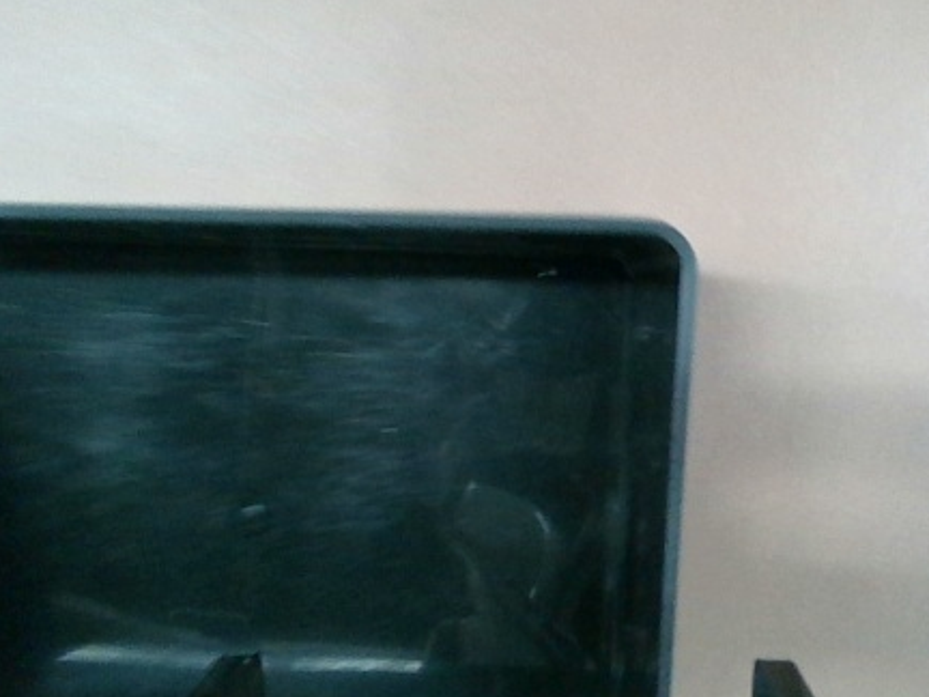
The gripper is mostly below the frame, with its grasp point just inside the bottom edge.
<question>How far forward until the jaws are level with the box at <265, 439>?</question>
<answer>16.1 cm</answer>
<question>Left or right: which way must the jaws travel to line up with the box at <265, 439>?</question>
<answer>left</answer>
